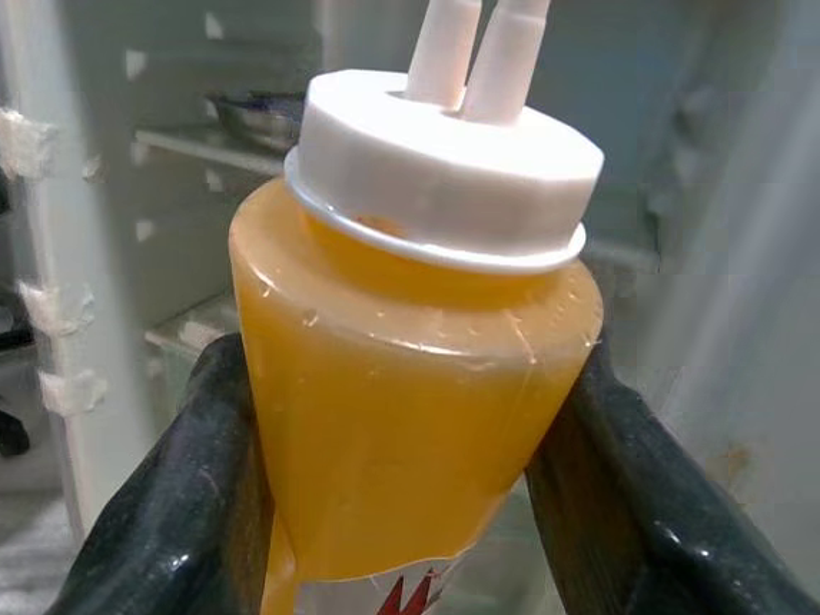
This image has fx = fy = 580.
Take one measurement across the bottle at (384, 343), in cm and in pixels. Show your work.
True span ≈ 3.9 cm
Opposite edges: (245, 343), (593, 343)
Span in the image = 593 − 245 = 348 px
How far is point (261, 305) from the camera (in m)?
0.061
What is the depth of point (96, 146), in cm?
41.7
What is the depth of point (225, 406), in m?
0.067
